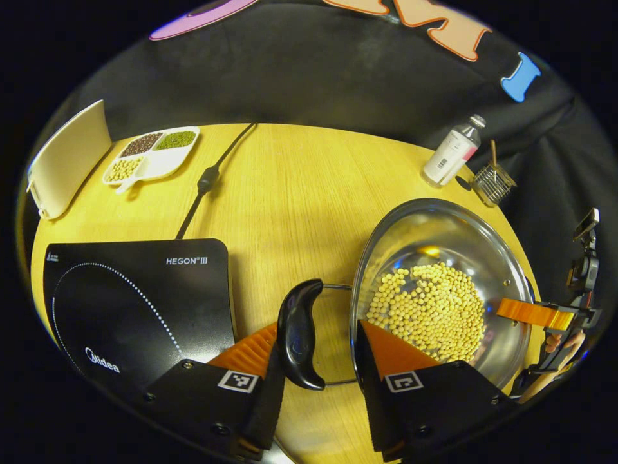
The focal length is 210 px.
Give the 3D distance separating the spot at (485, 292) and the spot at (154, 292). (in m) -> 0.347 metres
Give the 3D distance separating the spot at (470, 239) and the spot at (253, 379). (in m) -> 0.257 metres
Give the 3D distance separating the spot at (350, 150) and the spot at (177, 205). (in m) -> 0.303 metres
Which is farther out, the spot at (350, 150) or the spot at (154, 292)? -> The spot at (350, 150)
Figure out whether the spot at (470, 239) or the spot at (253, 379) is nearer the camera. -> The spot at (253, 379)
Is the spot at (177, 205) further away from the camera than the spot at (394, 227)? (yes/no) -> Yes
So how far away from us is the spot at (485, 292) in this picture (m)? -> 0.183 metres
